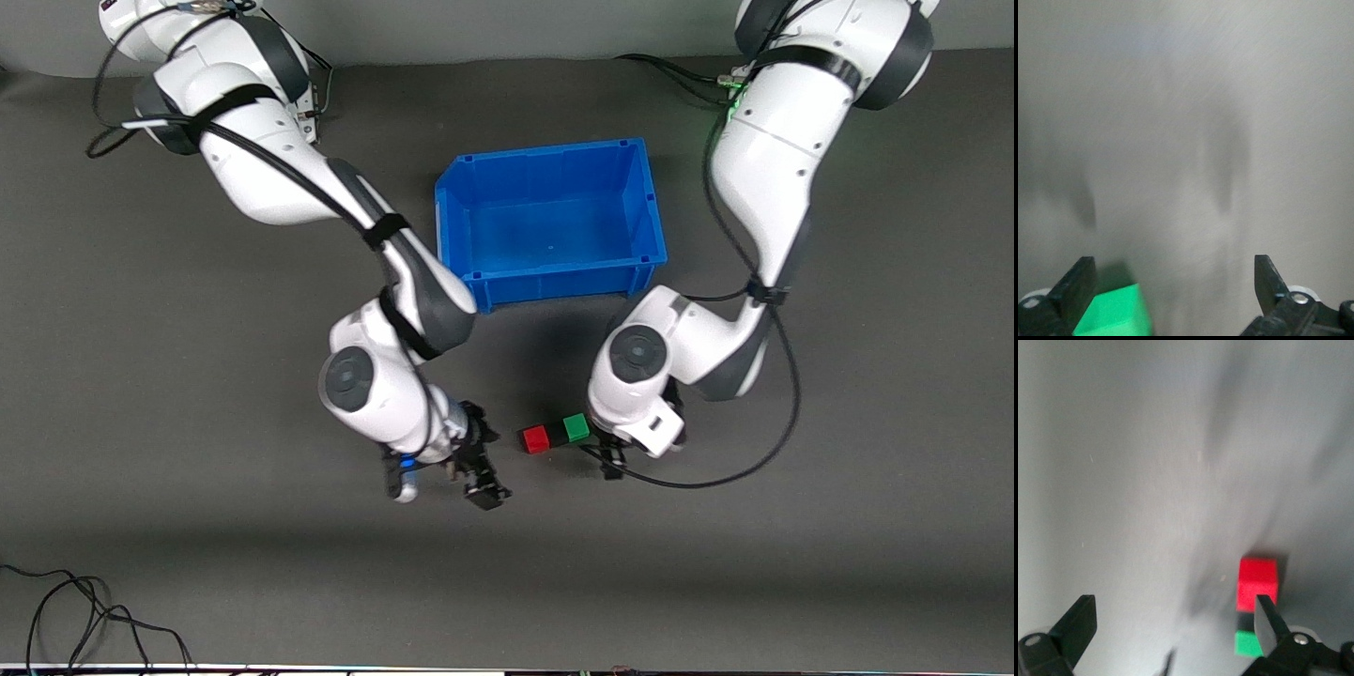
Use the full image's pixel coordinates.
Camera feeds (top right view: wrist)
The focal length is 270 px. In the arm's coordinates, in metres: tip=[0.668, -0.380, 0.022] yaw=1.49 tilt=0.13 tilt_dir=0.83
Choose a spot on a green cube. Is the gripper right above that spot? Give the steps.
Green cube: pixel (1114, 313)
Where the gripper would land: (1174, 254)
Error right in the image ≈ -0.037 m
Error up in the image ≈ -0.023 m
Image right, in the arm's axes = (cos(yaw), sin(yaw)) = (cos(1.49), sin(1.49)) = (0.081, 0.997)
Image up, in the arm's axes = (-sin(yaw), cos(yaw)) = (-0.997, 0.081)
Move = error right * image right + error up * image up = -0.037 * (0.081, 0.997) + (-0.023) * (-0.997, 0.081) = (0.020, -0.039) m
New position = tip + move = (0.668, -0.380) + (0.020, -0.039) = (0.688, -0.419) m
Distance to move = sqrt(0.020^2 + (-0.039)^2) = 0.044 m
Lined up (within 0.02 m)? 0.044 >= 0.02, so no
